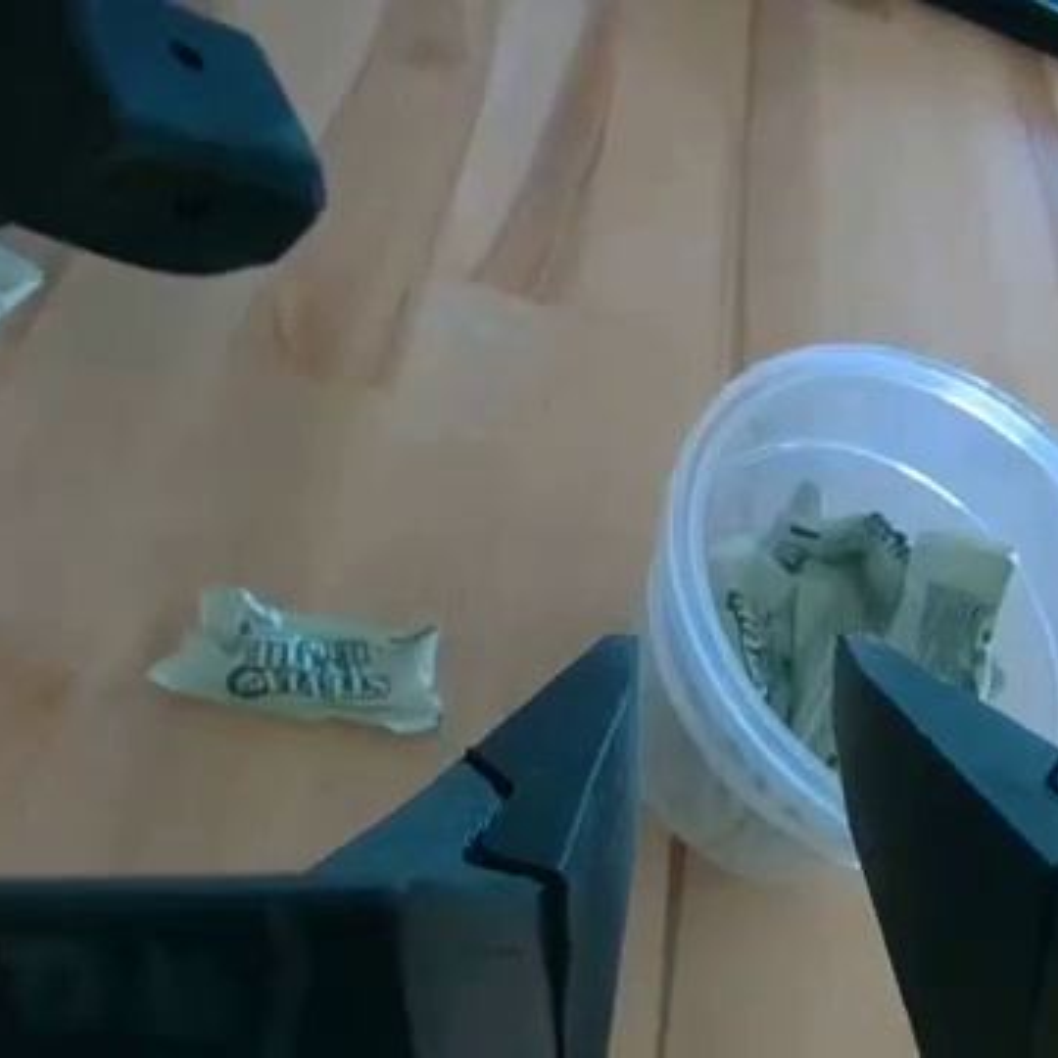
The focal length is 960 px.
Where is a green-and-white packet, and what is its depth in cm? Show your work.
Pixel: (304, 665)
Edge pixels: (185, 637), (430, 685)
Span in pixels = √((430 - 185)² + (685 - 637)²) = 250 px
Real span ≈ 5.2 cm
Depth = focal length × real span / span in pixels = 960 × 5.2 / 250 = 20.0 cm
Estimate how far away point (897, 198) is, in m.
0.384
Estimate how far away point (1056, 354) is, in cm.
36.7
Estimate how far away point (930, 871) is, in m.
0.078
